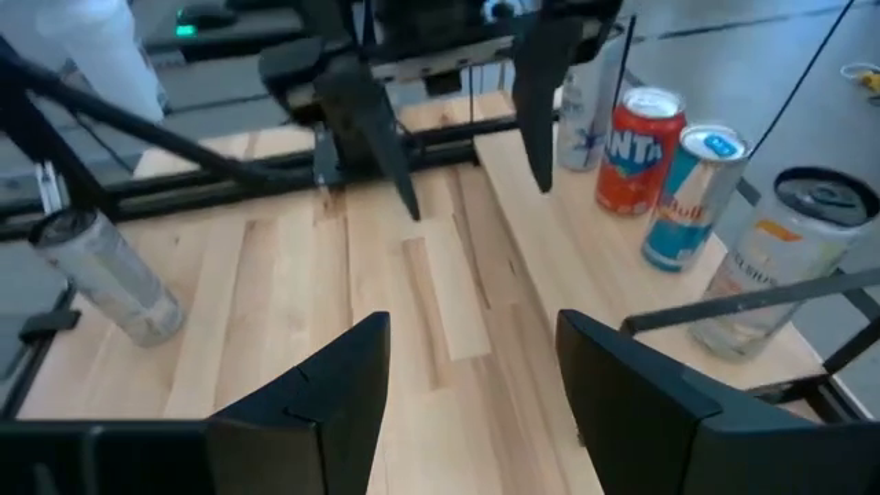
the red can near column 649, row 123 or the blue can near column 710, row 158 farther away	The red can.
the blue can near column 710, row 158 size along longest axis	5.4 inches.
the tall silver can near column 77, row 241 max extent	6.2 inches.
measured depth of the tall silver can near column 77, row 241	14.6 inches.
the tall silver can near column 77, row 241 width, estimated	2.2 inches.
